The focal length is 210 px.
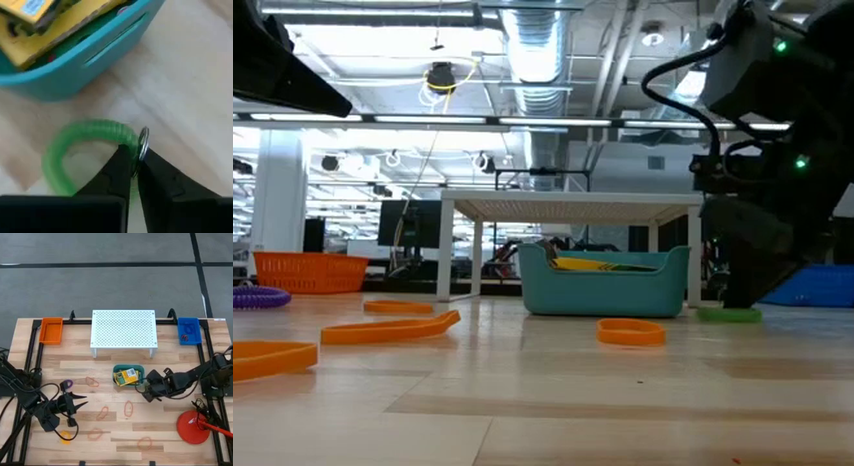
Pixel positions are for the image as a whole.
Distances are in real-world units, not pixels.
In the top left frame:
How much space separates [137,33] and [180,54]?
0.040 meters

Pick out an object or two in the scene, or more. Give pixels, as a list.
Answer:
- green rubber band [78,152]

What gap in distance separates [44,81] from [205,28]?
0.113 m

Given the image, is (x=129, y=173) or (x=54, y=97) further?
(x=54, y=97)

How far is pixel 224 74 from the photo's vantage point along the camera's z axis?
12.8 centimetres

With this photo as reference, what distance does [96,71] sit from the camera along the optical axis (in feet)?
0.330

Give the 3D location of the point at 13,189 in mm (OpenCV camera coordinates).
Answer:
(-53, 38, 107)

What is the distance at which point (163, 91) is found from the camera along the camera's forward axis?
123mm

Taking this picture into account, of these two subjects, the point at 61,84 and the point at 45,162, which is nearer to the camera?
the point at 61,84

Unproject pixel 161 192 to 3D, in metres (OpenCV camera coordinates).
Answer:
(0.014, 0.023, 0.065)

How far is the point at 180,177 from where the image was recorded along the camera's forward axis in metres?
0.070

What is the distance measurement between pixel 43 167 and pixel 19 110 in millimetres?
34

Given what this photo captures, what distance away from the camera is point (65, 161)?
4.39 inches

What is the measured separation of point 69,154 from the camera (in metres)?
0.112

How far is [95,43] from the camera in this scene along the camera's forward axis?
61mm

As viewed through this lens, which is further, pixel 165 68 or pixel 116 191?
pixel 165 68

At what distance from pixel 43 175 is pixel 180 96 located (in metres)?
0.088

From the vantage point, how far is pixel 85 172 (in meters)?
0.111
